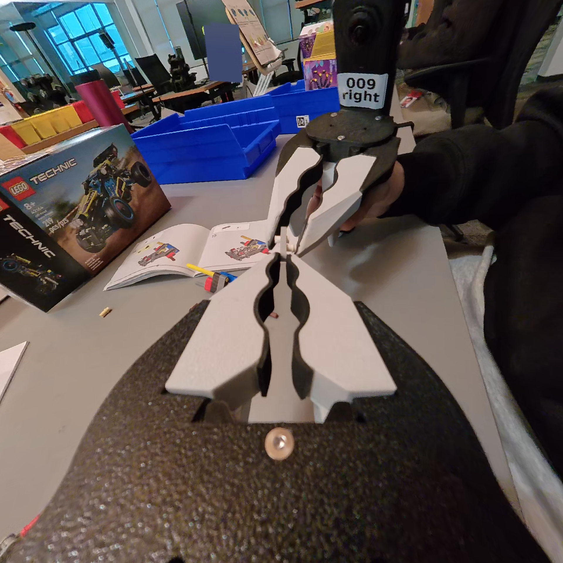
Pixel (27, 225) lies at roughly 27 cm from the camera.
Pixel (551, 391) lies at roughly 15 cm from the camera.
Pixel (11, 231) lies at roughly 26 cm from the camera.
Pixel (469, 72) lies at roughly 79 cm from the camera.
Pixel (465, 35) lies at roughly 72 cm from the camera.
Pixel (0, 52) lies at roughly 436 cm from the camera.
